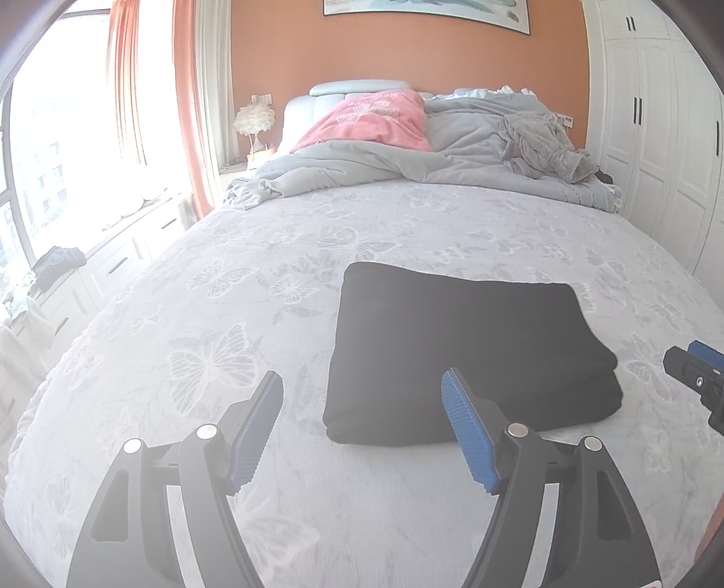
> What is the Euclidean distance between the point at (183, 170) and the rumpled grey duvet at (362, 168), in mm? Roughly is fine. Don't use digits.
One thousand two hundred sixty-five millimetres.
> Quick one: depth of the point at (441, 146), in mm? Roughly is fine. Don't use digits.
One thousand forty-eight millimetres.
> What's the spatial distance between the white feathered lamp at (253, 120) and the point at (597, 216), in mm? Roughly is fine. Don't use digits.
Two thousand twelve millimetres.
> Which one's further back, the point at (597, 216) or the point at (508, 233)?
The point at (597, 216).
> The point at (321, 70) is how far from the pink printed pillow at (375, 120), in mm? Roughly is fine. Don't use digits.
One thousand seventeen millimetres.
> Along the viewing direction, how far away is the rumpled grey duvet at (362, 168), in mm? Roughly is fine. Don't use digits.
Eight hundred sixty-two millimetres.
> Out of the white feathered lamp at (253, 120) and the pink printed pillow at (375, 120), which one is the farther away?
The white feathered lamp.
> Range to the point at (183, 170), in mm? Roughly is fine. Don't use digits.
One thousand three hundred twenty-nine millimetres.
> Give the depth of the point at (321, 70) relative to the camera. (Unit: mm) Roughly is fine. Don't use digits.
One thousand four hundred two millimetres.
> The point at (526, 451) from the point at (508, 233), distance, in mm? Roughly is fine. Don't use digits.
Six hundred twenty-three millimetres.
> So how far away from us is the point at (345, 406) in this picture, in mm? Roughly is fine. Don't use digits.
Two hundred two millimetres.
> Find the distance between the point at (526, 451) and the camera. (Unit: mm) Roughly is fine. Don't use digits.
Sixty-two millimetres.
